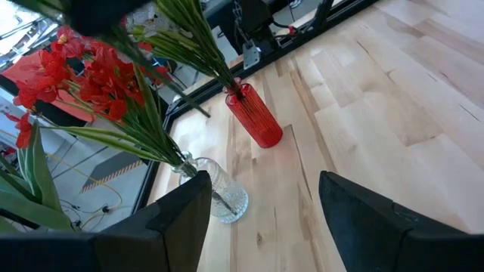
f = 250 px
Input: Where along the depth axis is the red vase, counting from the camera? Reply in plain English.
Output: Close to 40.5 cm.
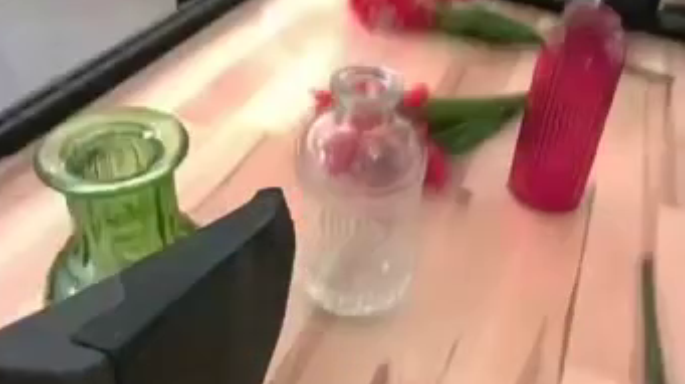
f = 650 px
Input: Where along the depth axis is the vases, counting from the camera? Reply in plain English.
Output: Close to 39.5 cm.
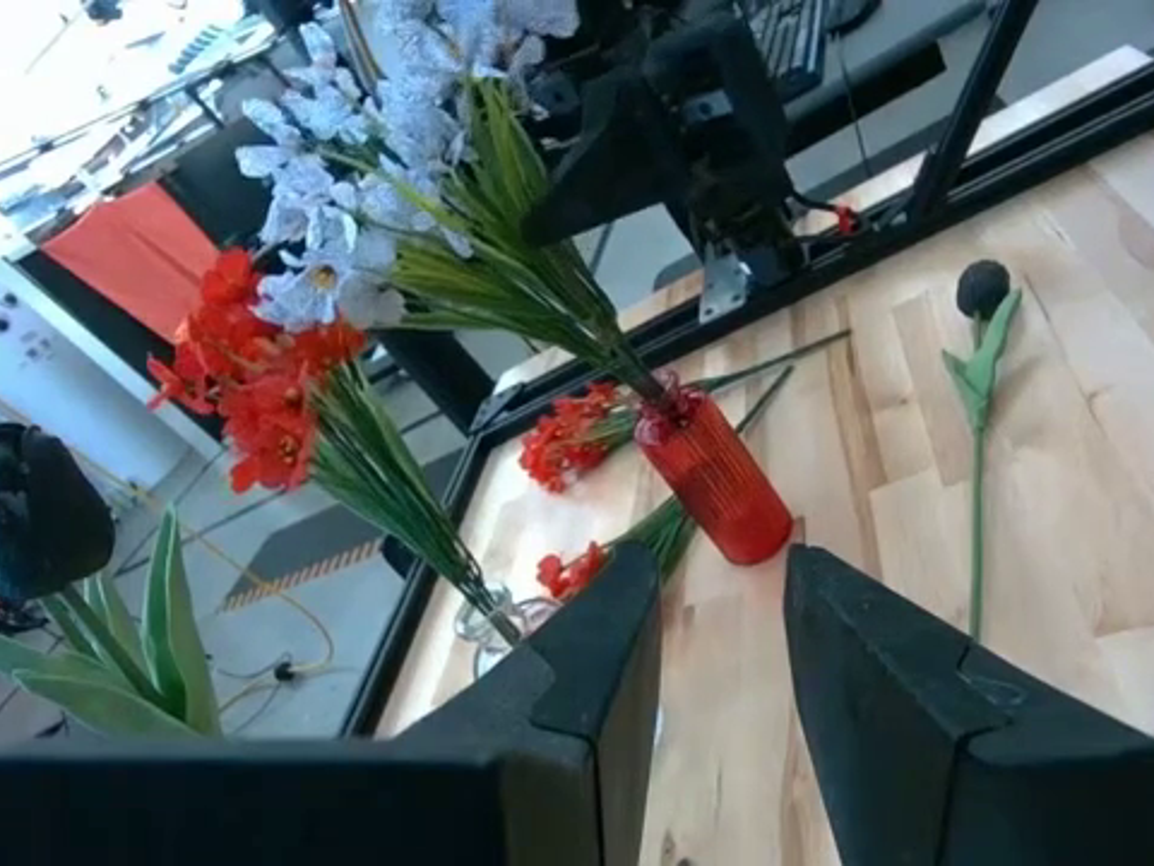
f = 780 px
Input: Where along the depth axis is the red vase, counting from the camera? Reply in plain English.
Output: Close to 46.5 cm.
